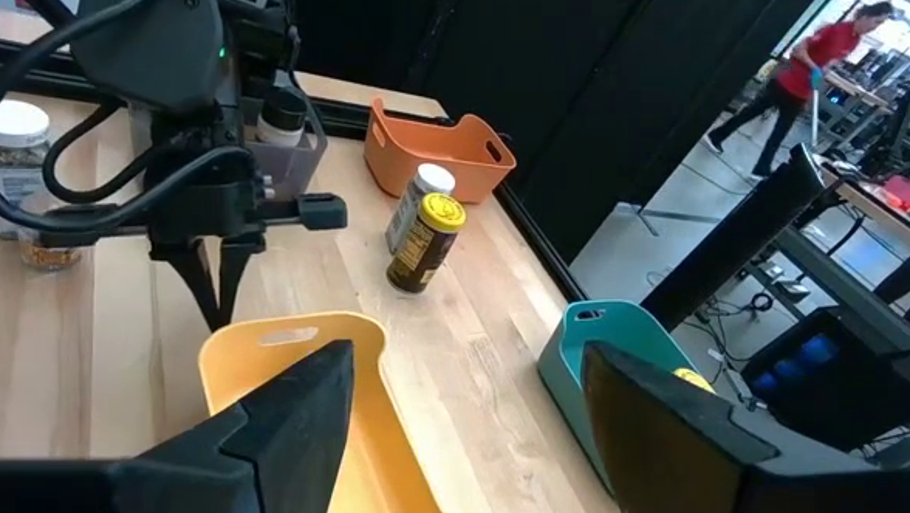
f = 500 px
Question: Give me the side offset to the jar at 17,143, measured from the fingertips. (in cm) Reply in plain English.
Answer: The lateral offset of the jar at 17,143 from the gripper fingertips is 30.6 centimeters to the left.

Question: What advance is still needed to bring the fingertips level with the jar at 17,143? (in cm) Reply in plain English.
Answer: The forward distance from the fingertips along the tool axis to the jar at 17,143 is 27.5 centimeters.

